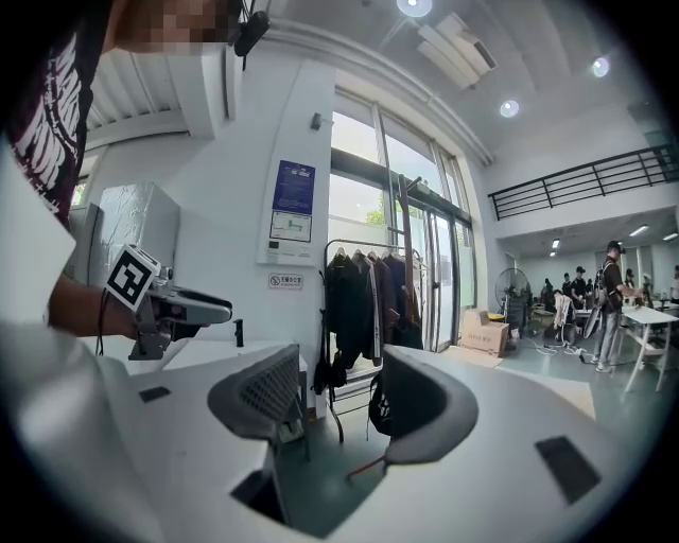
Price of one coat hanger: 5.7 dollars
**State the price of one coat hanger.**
5.7 dollars

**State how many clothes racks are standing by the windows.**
There is one clothes rack by the windows.

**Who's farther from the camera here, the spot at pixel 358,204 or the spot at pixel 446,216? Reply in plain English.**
The more distant is the spot at pixel 446,216.

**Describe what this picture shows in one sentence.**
A wide-angle view of a bright white room with clothes hanging by tall windows, a person holding a device with a black-and-white marker on the left, and several people working in the background on the right.

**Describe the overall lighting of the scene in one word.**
Bright

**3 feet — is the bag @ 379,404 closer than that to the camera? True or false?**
true

